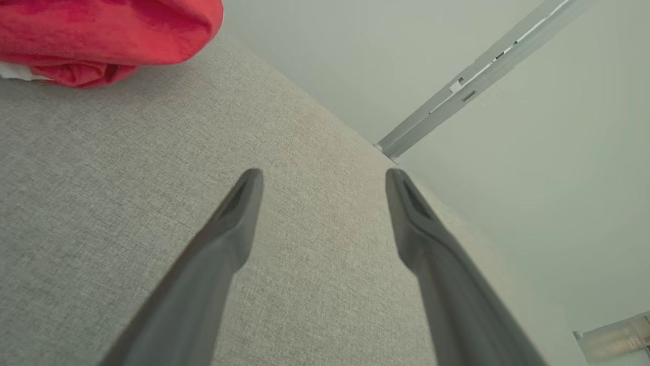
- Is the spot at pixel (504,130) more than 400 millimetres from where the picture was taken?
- Yes
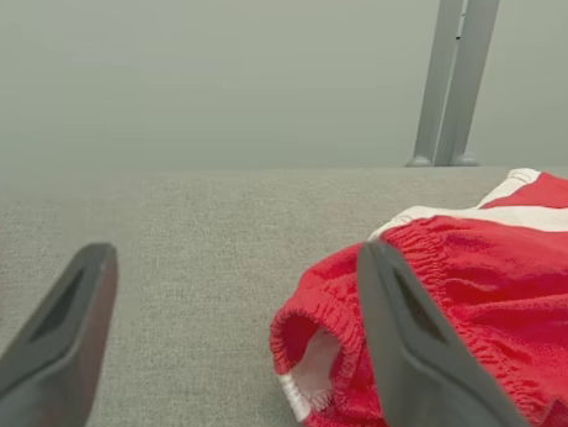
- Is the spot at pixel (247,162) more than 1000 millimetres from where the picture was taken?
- No
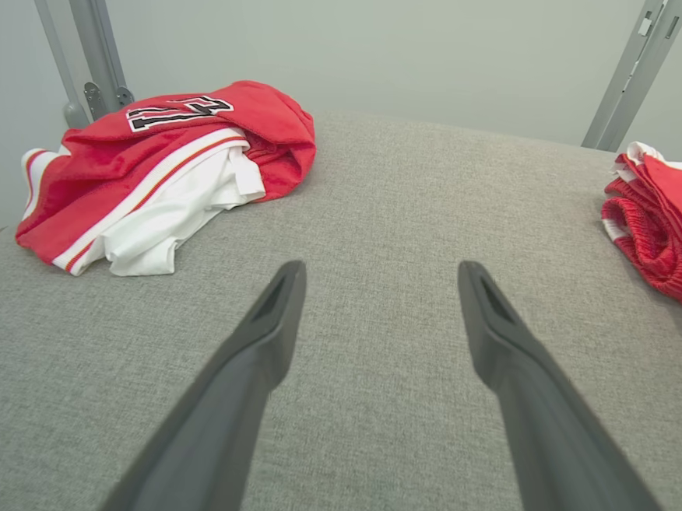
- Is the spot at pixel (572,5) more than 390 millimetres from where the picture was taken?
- Yes
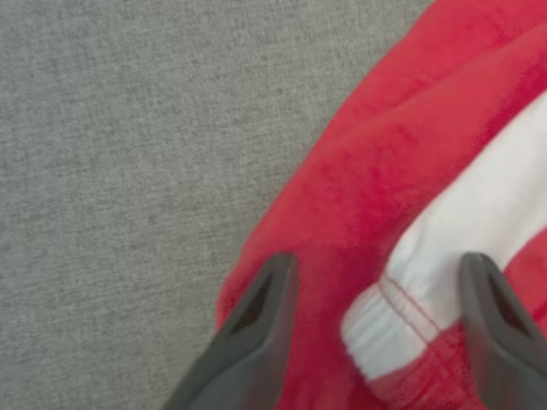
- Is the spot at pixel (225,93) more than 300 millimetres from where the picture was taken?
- No
